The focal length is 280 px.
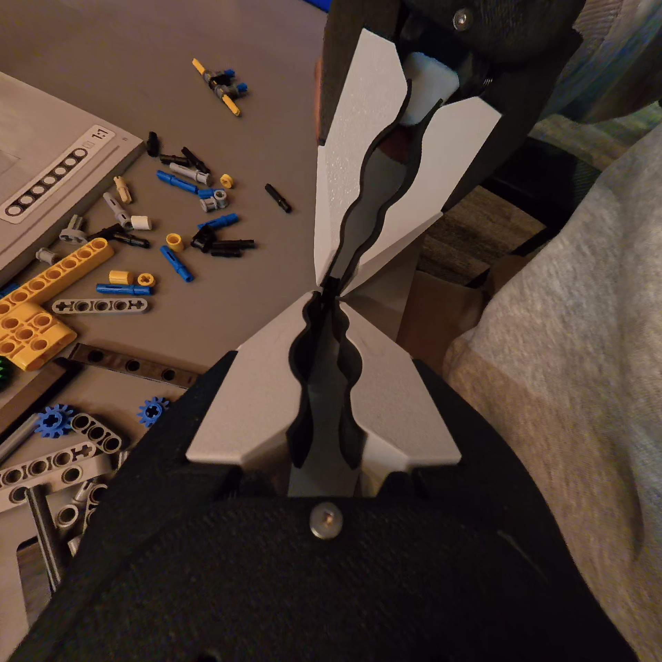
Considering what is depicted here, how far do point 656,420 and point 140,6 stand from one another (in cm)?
41.2

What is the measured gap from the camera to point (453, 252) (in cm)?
117.3

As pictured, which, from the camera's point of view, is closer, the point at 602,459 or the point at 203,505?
the point at 203,505

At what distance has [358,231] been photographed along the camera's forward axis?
0.195 metres

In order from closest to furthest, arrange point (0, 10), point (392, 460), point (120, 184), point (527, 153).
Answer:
point (392, 460) < point (120, 184) < point (0, 10) < point (527, 153)

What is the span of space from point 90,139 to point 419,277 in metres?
0.236

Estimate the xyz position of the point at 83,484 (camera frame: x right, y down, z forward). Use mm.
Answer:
(-99, 62, 112)

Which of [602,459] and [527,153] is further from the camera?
[527,153]

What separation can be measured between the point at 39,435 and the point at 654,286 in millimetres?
266

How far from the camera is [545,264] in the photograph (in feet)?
0.525

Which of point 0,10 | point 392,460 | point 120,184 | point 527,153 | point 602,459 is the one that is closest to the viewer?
point 392,460

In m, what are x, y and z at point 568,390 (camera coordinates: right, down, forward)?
(0.109, 0.027, 0.127)

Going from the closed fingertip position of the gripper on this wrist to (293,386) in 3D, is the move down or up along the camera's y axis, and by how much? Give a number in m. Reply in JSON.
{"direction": "down", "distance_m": 0.031}

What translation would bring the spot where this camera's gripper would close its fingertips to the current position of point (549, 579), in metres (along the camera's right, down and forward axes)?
(0.037, 0.056, -0.106)

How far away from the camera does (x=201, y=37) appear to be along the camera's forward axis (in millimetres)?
222

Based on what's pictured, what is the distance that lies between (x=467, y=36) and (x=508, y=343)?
132mm

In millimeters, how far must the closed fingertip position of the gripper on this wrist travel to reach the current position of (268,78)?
209

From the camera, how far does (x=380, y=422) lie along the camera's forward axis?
2.86 inches

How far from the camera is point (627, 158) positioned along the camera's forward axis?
0.160 metres

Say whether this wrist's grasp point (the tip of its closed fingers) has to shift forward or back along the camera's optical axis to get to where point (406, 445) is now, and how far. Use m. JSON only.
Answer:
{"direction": "back", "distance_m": 0.085}

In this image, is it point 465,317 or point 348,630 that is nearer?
point 348,630

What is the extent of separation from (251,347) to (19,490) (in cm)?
10.8

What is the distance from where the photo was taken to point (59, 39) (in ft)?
0.619

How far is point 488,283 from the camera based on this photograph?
28.4 cm

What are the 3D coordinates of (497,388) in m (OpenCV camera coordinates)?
(0.086, 0.030, 0.143)

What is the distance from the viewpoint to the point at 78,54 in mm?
189

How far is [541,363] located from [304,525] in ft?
0.463
